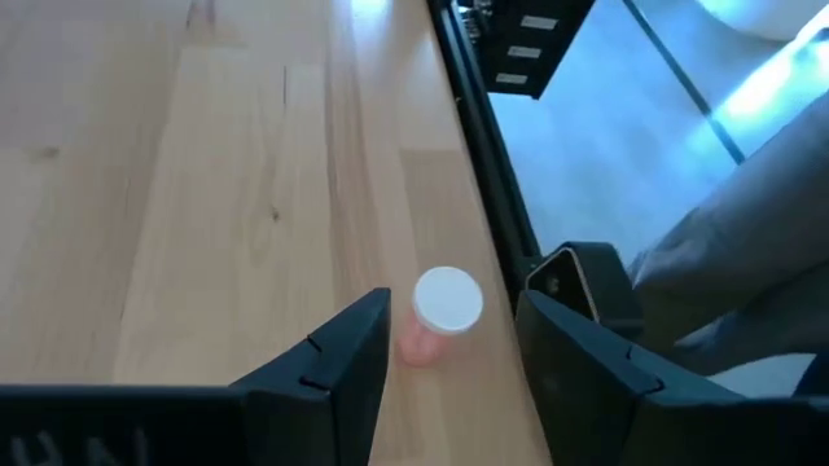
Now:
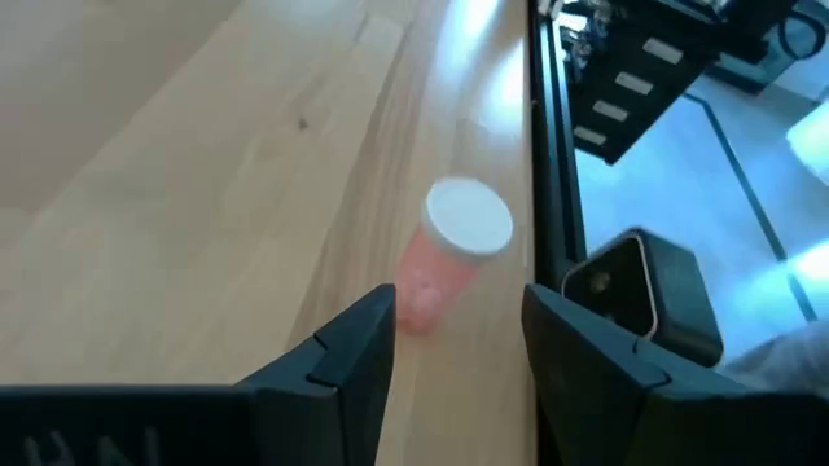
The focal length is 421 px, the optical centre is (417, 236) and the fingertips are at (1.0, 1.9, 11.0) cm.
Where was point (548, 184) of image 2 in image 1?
[489, 177]
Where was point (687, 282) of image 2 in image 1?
[613, 279]
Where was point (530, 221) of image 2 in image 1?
[484, 222]
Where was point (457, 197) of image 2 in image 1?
[437, 284]
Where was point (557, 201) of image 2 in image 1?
[502, 197]
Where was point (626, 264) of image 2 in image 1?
[567, 271]
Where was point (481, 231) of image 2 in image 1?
[462, 312]
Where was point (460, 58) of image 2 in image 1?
[379, 76]
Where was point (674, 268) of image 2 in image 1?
[601, 270]
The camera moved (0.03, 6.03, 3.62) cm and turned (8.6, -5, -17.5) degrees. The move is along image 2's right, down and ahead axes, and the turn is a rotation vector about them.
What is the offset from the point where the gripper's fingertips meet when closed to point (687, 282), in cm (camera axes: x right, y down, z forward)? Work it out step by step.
Match in image 1: (613, 279)
Lens distortion: small
Without the rotation = (613, 279) rotated by (-8.6, 5, 17.5) degrees = (634, 416)
Shift in y = 416 − 282 = 134 px
Pixels from centre = 416 − 236 = 180 px
Depth = (focal length × move down − pixels from centre × move ahead) / shift = (421 × 6.03 − 180 × 3.62) / 134 = (2538.63 − 651.6) / 134 = 1887.03 / 134 = 14.1 cm
Right of the camera = (x − centre x) × depth / focal length = (687 − 417) × 14.1 / 421 = 9.0 cm
Down from the camera = (y − centre y) × depth / focal length = (282 − 236) × 14.1 / 421 = 1.5 cm
From the fingertips = (right, down, depth) − fingertips = (9.0, 1.5, 14.1) − (1.0, 1.9, 11.0) = (8.0, -0.4, 3.1) cm
Between the fingers? no
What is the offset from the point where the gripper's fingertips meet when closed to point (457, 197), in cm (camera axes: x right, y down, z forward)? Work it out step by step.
Match in image 1: (437, 284)
Lens distortion: small
Without the rotation = (437, 284) rotated by (-8.6, 5, 17.5) degrees = (449, 359)
Shift in y = 359 − 197 = 162 px
Pixels from centre = 359 − 236 = 123 px
Depth = (focal length × move down − pixels from centre × move ahead) / shift = (421 × 6.03 − 123 × 3.62) / 162 = (2538.63 − 445.26) / 162 = 2093.37 / 162 = 12.9 cm
Right of the camera = (x − centre x) × depth / focal length = (457 − 417) × 12.9 / 421 = 1.2 cm
Down from the camera = (y − centre y) × depth / focal length = (197 − 236) × 12.9 / 421 = -1.2 cm
From the fingertips = (right, down, depth) − fingertips = (1.2, -1.2, 12.9) − (1.0, 1.9, 11.0) = (0.2, -3.1, 1.9) cm
Between the fingers? no
